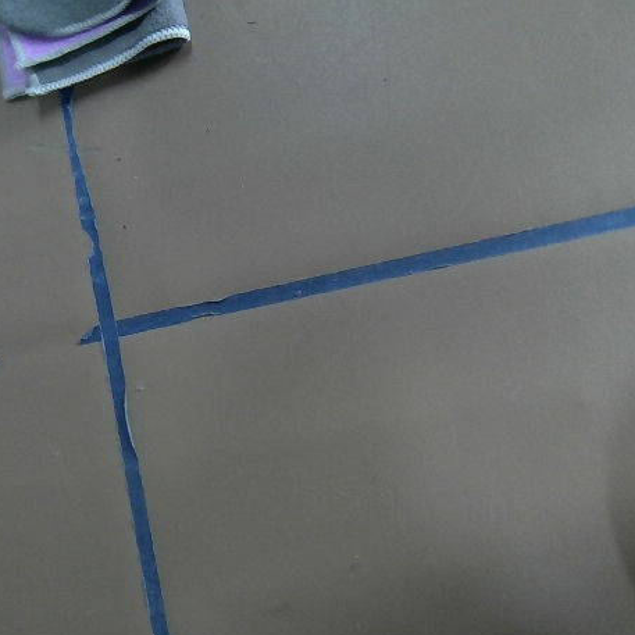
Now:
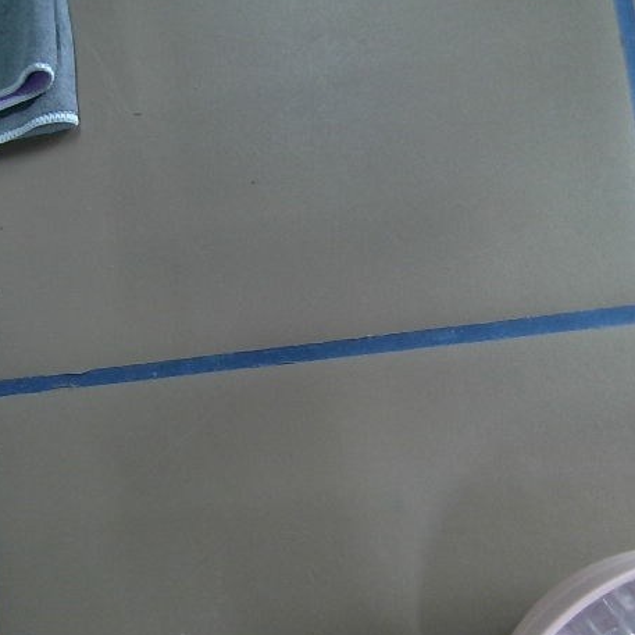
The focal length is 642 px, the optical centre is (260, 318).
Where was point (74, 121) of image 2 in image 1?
[186, 36]
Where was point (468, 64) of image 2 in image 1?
out of view
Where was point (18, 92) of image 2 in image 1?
[126, 11]
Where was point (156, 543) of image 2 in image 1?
[318, 467]
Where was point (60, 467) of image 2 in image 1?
[209, 398]
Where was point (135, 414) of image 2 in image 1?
[282, 337]
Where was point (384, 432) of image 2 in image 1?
[554, 329]
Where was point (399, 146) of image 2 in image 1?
[543, 23]
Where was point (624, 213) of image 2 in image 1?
out of view
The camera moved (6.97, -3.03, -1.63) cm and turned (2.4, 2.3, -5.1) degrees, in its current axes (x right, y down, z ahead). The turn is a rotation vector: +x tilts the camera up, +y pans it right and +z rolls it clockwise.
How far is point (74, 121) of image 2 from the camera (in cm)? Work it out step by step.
In image 1: (186, 36)
Lens distortion: small
Without the rotation = (186, 36) rotated by (-2.4, -2.3, 5.1) degrees = (185, 60)
Disparity in x = 185 - 74 = 111 px
Pixels from centre = 185 - 260 = -75 px
Depth = (focal length * move right - pixels from centre * move ahead) / disparity = (642 * 6.97 - (-75) * (-1.63)) / 111 = (4474.74 - 122.25) / 111 = 4352.49 / 111 = 39.2 cm
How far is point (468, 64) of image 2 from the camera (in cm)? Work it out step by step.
In image 1: out of view, so can't triangulate
Depth: about 36.7 cm
